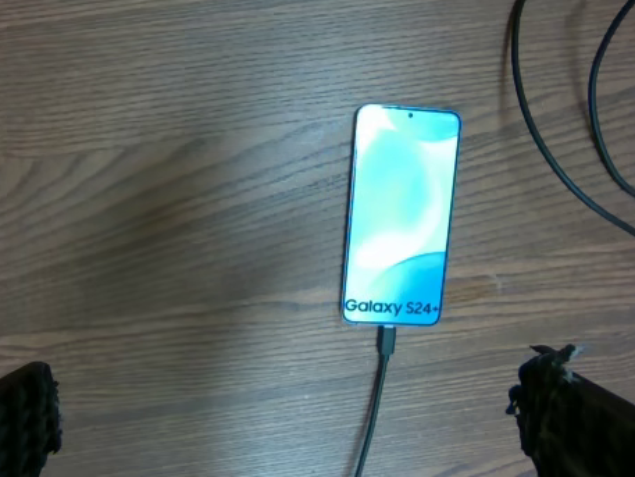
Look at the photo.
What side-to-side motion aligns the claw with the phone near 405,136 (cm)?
right: 9.2 cm
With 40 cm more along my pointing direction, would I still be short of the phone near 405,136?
no
